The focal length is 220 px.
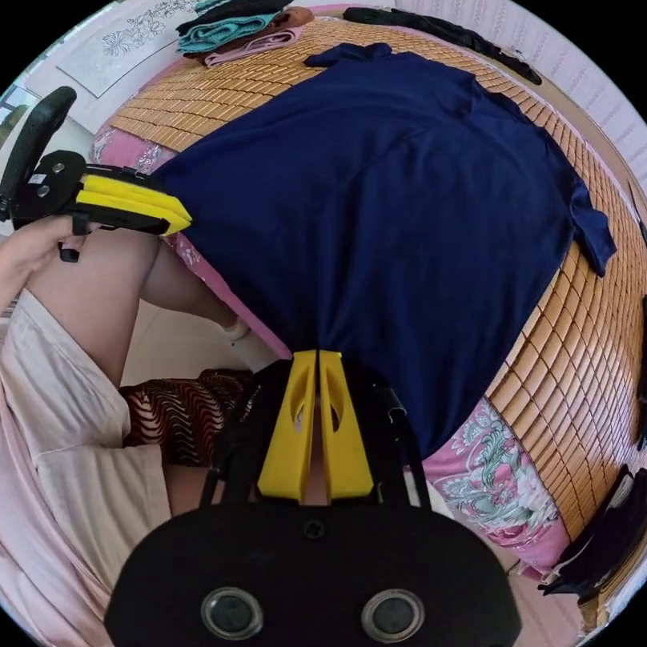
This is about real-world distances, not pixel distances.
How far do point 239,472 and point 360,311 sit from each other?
0.167m

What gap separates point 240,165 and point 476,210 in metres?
0.272

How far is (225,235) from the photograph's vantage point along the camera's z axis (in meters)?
0.222

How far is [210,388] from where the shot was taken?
42.2cm

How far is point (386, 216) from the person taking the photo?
208 millimetres

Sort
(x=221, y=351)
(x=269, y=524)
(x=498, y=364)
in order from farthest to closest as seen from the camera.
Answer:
(x=221, y=351)
(x=498, y=364)
(x=269, y=524)

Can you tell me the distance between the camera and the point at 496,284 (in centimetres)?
19.4

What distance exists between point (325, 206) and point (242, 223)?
0.287 feet

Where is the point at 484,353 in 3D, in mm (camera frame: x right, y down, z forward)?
(156, 24, 185)

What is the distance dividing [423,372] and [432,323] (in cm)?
4.6

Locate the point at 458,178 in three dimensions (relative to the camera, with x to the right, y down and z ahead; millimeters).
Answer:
(156, -171, 208)

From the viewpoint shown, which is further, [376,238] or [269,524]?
[376,238]

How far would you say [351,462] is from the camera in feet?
0.199

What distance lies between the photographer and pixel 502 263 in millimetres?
196

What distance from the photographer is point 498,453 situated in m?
0.177

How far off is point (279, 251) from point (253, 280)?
0.039 m

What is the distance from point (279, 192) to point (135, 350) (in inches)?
39.86

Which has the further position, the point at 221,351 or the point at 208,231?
the point at 221,351

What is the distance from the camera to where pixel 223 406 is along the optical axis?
1.288 ft

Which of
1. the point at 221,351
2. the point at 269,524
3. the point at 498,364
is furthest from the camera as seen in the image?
the point at 221,351

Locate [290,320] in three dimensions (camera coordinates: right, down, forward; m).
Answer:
(-0.031, -0.003, 0.212)

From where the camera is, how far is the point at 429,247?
0.667 ft
